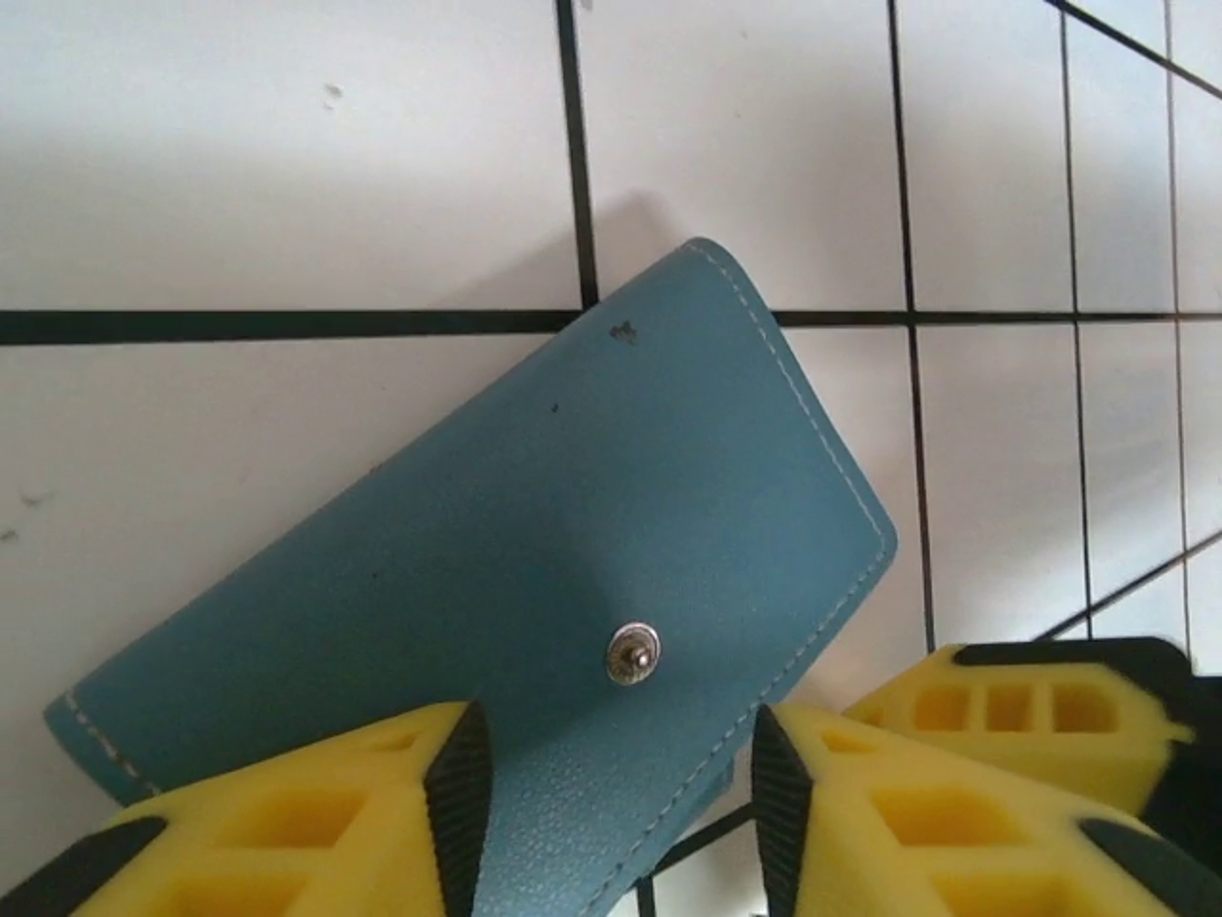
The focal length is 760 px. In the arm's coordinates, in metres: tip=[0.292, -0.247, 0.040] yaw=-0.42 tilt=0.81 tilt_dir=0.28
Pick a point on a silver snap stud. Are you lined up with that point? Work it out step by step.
Silver snap stud: at (632, 652)
Where the gripper would land if lowered straight down: (575, 719)
Gap right in the image: about 0.010 m
Gap up in the image: about 0.008 m
Image right, in the arm's axes = (cos(yaw), sin(yaw)) = (cos(-0.42), sin(-0.42)) = (0.913, -0.408)
Image up, in the arm's axes = (-sin(yaw), cos(yaw)) = (0.408, 0.913)
Move = gap right * image right + gap up * image up = 0.010 * (0.913, -0.408) + 0.008 * (0.408, 0.913) = (0.012, 0.003) m
Target = tip + move = (0.292, -0.247) + (0.012, 0.003) = (0.304, -0.244) m
Length of the move = sqrt(0.012^2 + 0.003^2) = 0.012 m
Lined up (within 0.02 m)? 0.012 < 0.02, so yes
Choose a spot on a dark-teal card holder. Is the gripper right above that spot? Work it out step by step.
Dark-teal card holder: at (554, 554)
Where the gripper would land if lowered straight down: (575, 719)
Gap right in the image: about -0.002 m
Gap up in the image: about 0.022 m
Image right, in the arm's axes = (cos(yaw), sin(yaw)) = (cos(-0.42), sin(-0.42)) = (0.913, -0.408)
Image up, in the arm's axes = (-sin(yaw), cos(yaw)) = (0.408, 0.913)
Move = gap right * image right + gap up * image up = -0.002 * (0.913, -0.408) + 0.022 * (0.408, 0.913) = (0.007, 0.021) m
Target = tip + move = (0.292, -0.247) + (0.007, 0.021) = (0.299, -0.226) m
Length of the move = sqrt(0.007^2 + 0.021^2) = 0.022 m
Lined up (within 0.02 m)? 0.022 >= 0.02, so no
